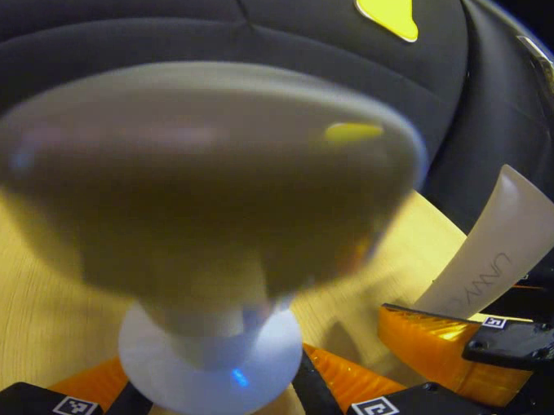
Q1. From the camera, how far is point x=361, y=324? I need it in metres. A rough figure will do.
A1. 0.21 m

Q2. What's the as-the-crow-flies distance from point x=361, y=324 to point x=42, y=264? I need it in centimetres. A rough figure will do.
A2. 31 cm

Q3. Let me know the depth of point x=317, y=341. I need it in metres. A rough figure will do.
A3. 0.19 m

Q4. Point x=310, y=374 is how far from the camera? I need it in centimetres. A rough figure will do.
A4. 10 cm

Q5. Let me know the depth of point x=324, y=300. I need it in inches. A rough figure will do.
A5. 9 in

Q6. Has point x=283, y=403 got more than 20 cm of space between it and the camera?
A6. No

